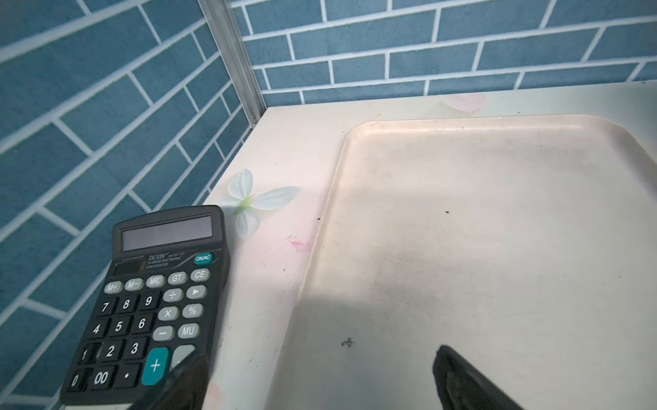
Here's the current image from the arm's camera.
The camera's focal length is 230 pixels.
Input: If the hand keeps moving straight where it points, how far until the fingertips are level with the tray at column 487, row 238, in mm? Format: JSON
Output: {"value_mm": 104}
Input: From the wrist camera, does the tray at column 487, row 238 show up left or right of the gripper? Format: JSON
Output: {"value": "right"}
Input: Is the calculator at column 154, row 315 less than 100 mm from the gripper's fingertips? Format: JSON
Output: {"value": false}
